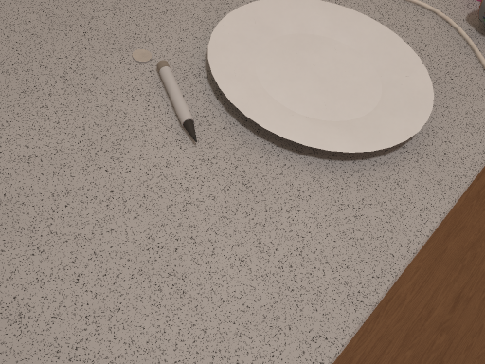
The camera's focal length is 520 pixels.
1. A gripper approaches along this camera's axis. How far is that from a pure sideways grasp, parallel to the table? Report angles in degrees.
51
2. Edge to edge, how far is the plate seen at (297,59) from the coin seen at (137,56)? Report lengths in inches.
2.2
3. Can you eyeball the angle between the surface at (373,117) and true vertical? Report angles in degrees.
71
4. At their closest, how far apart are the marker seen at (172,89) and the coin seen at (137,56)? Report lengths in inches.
0.5
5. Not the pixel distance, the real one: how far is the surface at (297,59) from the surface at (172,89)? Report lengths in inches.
5.7
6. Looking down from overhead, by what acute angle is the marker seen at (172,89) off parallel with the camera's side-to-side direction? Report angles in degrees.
68
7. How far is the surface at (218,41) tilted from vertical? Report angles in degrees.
78
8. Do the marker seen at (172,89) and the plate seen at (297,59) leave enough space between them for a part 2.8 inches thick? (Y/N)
N
